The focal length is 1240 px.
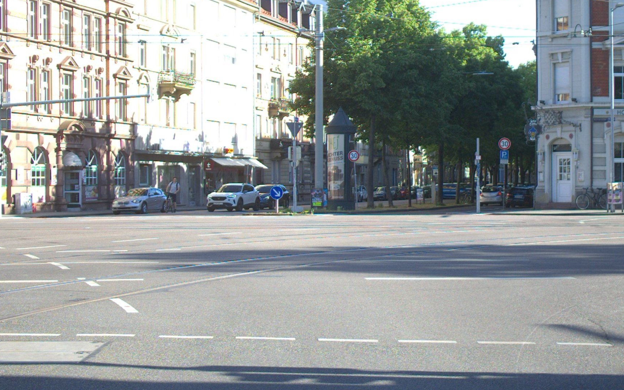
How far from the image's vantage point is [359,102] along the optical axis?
233 ft

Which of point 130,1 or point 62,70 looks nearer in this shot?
point 62,70

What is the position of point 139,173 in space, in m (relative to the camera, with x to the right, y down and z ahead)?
(-10.61, -1.28, 76.23)

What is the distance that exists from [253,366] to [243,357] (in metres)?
0.41

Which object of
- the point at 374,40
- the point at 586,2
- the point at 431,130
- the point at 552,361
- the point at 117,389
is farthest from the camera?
the point at 431,130

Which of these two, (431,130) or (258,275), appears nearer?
(258,275)

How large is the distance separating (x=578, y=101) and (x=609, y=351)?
49.0 metres

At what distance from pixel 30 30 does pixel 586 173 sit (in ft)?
94.4

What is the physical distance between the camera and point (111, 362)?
367 inches

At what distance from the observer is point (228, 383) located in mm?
8721

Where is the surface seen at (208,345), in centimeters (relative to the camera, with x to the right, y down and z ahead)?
(-87, 126, 1047)

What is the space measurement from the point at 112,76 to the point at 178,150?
8.16 metres

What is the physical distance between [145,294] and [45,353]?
484 cm

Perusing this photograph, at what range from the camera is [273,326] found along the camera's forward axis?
1178 centimetres

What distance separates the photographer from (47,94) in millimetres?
65864

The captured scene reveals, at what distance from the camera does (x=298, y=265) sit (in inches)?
747

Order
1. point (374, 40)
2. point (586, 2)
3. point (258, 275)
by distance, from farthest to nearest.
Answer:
point (374, 40) > point (586, 2) > point (258, 275)

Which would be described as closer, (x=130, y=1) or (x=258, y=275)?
(x=258, y=275)

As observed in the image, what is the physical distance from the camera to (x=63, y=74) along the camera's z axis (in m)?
67.3

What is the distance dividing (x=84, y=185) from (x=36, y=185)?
6018 millimetres

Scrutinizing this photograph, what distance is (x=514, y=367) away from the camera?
970 centimetres

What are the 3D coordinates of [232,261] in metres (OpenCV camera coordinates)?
(-1.26, 1.06, 19.81)

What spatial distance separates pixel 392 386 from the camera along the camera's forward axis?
28.5 ft
